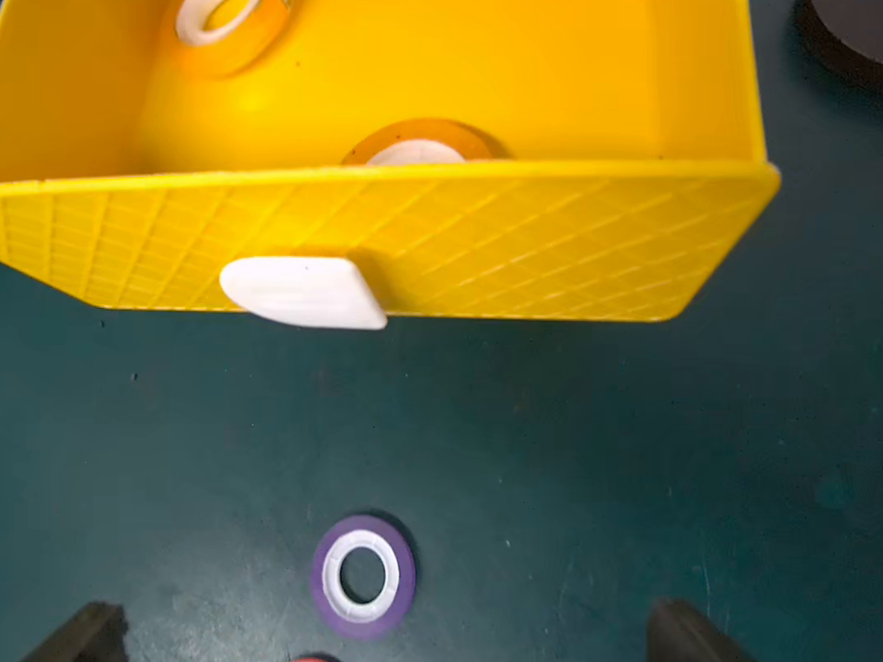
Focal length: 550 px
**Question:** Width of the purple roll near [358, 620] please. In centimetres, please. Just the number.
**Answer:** 5.3

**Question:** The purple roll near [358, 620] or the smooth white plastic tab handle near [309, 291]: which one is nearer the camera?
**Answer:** smooth white plastic tab handle

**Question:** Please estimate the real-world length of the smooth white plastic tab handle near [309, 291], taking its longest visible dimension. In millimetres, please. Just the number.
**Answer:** 35

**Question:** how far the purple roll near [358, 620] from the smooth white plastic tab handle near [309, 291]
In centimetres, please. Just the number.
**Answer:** 20.7

